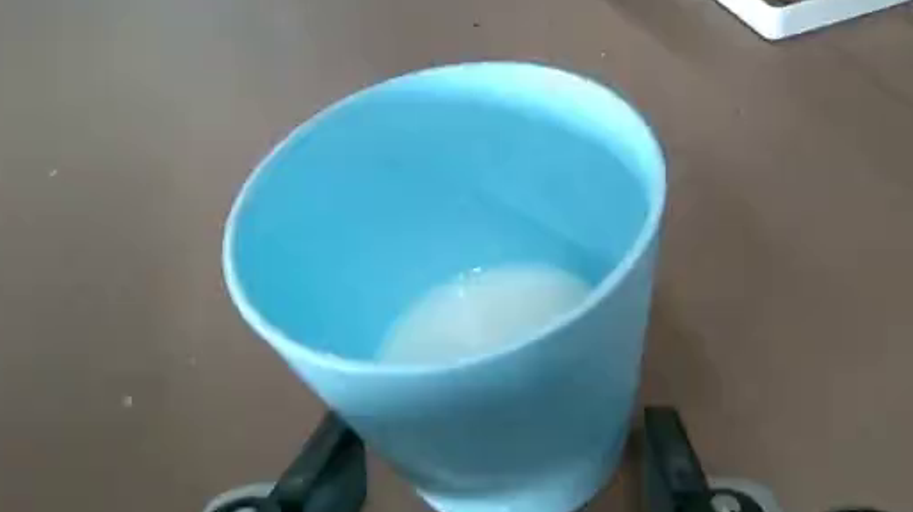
### Tell me the up/down offset of the light-blue cylindrical cup at (463, 169) relative to the end effector's line of sight in the wrist image.
1. 6 centimetres down
2. 6 centimetres up
2.

### Moving forward 2.6 centimetres along where it's aimed, does the hand stay short of the light-blue cylindrical cup at (463, 169)?
1. No
2. Yes
1.

### Should the hand be moved left or right to match up with the light-blue cylindrical cup at (463, 169)?
1. right
2. left
2.

